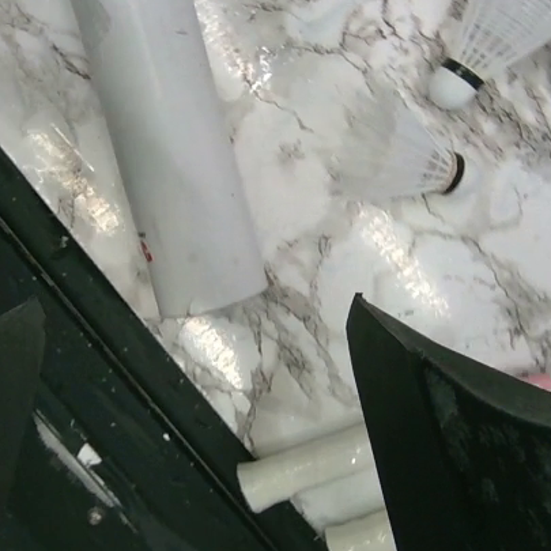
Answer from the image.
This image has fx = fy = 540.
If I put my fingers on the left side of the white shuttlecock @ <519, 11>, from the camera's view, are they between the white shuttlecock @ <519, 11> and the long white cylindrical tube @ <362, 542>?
Yes
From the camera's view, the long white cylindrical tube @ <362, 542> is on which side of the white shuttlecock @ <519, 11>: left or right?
Left
